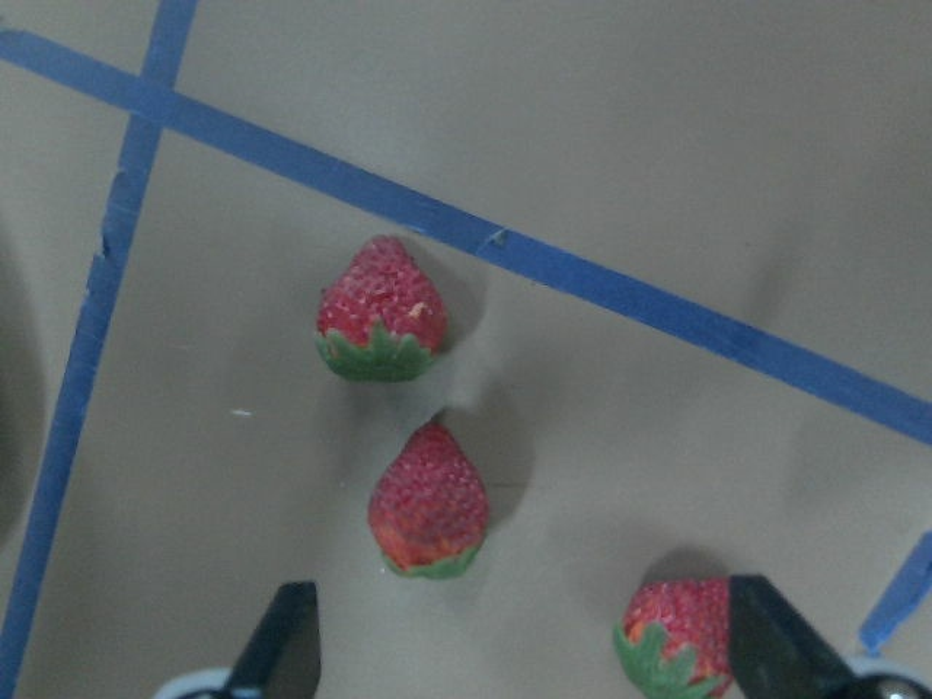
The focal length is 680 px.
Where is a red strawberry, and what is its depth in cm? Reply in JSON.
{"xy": [428, 506], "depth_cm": 16.9}
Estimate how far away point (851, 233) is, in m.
0.163
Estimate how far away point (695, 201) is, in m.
0.167
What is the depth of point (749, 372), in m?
0.173
